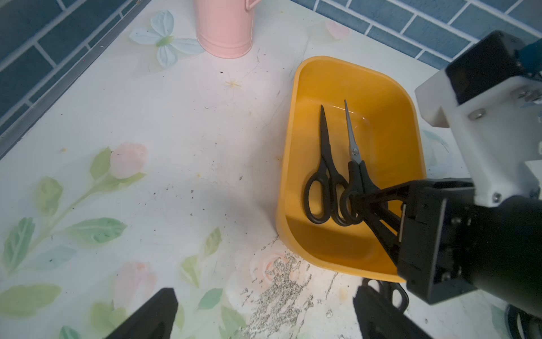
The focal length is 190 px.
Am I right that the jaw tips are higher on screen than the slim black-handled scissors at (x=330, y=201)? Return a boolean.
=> false
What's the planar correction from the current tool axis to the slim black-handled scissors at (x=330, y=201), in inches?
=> right 3.2, down 1.9
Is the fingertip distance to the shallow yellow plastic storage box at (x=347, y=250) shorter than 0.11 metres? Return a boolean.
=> false
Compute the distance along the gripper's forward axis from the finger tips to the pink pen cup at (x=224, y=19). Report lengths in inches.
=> 10.1
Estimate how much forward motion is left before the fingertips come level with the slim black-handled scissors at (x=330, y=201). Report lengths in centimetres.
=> 14.1
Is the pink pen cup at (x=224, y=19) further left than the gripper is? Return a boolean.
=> true
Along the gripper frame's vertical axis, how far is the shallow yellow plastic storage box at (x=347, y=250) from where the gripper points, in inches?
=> down 3.7
